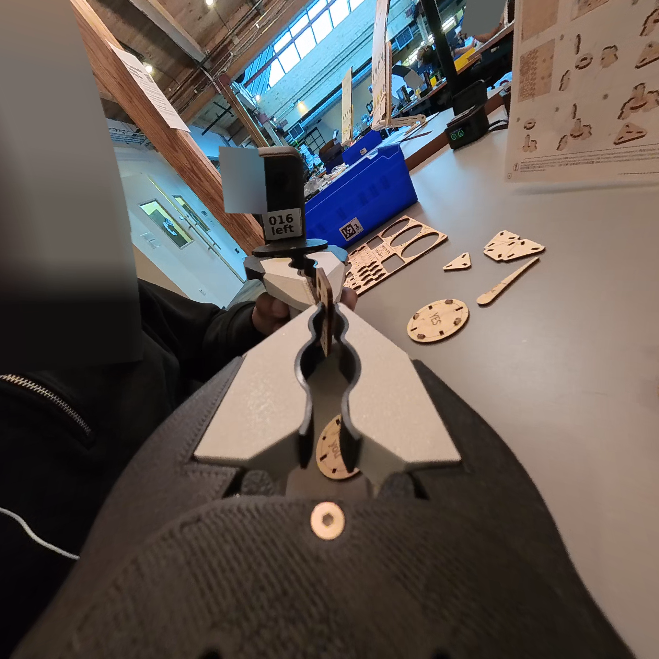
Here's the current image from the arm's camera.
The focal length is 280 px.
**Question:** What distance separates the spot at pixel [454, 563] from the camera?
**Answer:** 4.5 cm

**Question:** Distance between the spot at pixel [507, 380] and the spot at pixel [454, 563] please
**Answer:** 15.0 cm

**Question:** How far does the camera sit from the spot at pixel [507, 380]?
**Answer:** 16.7 cm

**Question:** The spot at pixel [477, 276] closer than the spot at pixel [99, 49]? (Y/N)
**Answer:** Y

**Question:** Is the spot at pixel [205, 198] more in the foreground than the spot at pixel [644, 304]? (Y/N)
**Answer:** N

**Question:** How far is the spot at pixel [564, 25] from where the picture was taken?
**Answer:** 22.9 cm

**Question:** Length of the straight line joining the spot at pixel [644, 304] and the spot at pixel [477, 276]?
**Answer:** 11.6 cm

